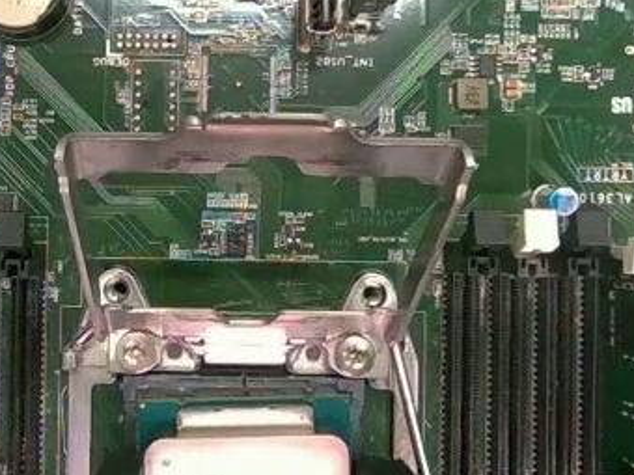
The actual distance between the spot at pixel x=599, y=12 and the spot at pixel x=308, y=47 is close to 6.6cm.
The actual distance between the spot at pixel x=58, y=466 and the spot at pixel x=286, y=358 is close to 5.5cm.
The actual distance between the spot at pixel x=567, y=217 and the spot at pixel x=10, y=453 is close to 12.9cm.
